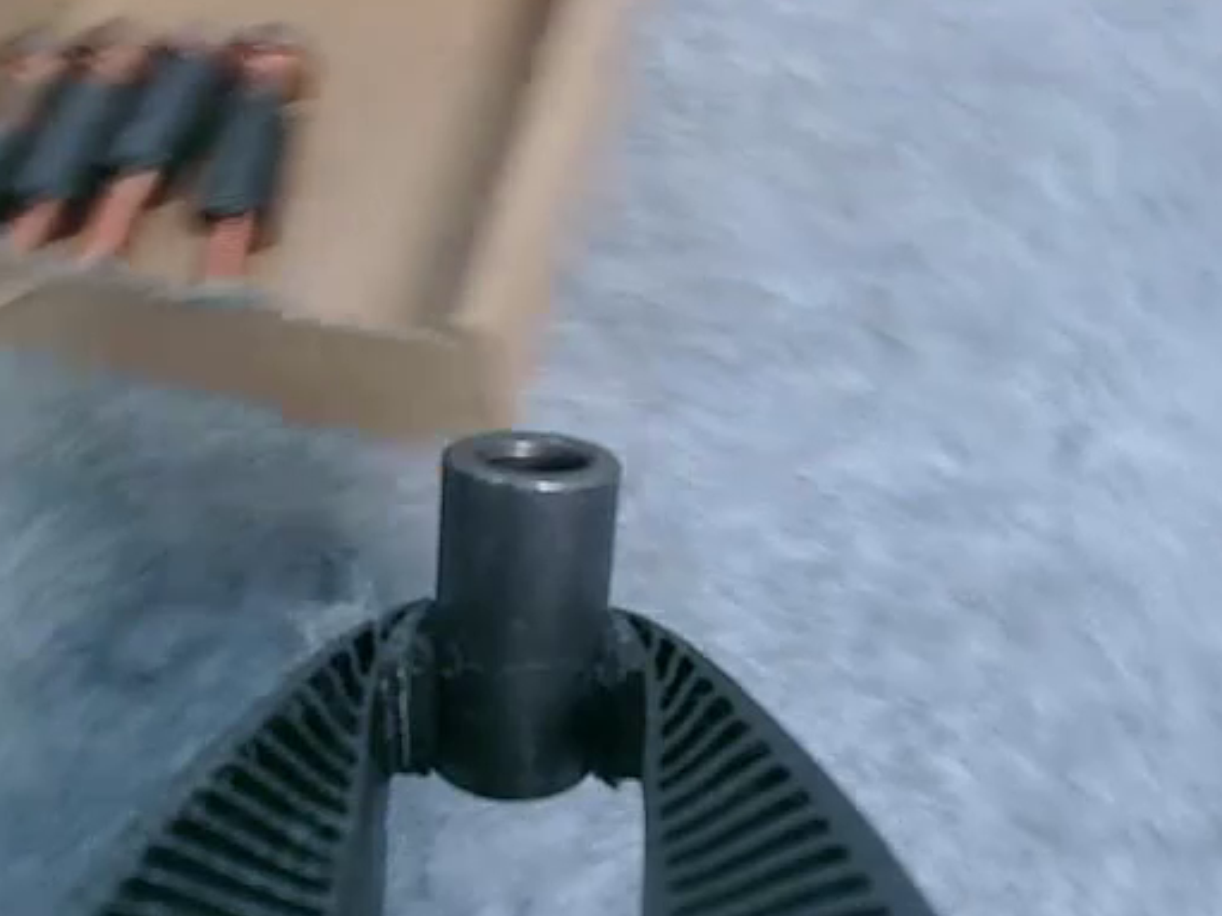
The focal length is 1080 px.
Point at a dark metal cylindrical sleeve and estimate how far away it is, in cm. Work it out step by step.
Location: (532, 501)
Endpoints: (507, 798), (530, 433)
Size in the image = sqrt((530 - 507)^2 + (798 - 433)^2) = 366 px
True size ≈ 3.9 cm
Depth = focal length * true size / size in the image = 1080 * 3.9 / 366 = 11.5 cm
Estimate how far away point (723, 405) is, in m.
0.230
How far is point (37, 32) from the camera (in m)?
0.266
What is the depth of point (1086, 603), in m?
0.209
